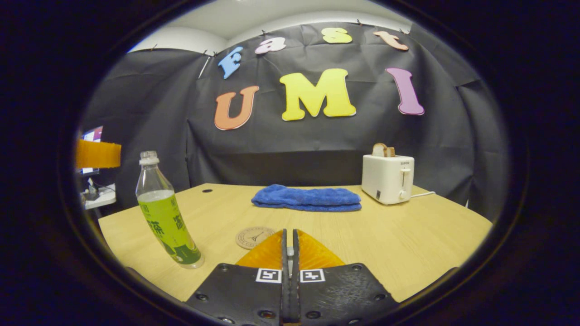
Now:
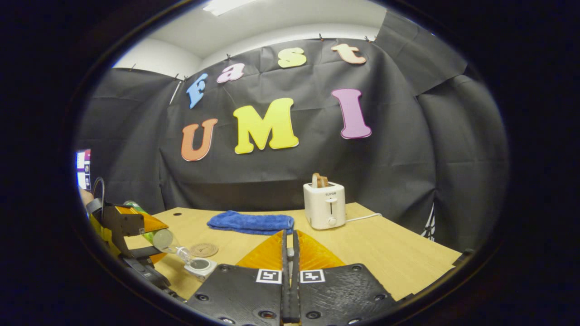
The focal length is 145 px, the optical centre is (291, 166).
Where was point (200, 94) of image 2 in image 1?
[236, 65]
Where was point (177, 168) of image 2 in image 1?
[208, 139]
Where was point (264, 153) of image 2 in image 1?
[317, 121]
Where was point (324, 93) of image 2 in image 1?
[377, 69]
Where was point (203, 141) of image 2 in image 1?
[242, 109]
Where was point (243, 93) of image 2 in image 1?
[289, 62]
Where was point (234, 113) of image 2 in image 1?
[281, 79]
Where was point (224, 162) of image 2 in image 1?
[268, 130]
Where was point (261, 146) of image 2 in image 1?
[314, 113]
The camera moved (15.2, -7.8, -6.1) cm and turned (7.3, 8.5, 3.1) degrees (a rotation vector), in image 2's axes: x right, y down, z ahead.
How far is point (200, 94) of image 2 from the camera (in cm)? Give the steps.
Same point in image 1: (236, 65)
Lens distortion: too large to triangulate
Depth: about 82.8 cm
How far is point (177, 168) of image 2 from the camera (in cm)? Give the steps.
Same point in image 1: (208, 139)
Lens distortion: too large to triangulate
Depth: about 75.3 cm
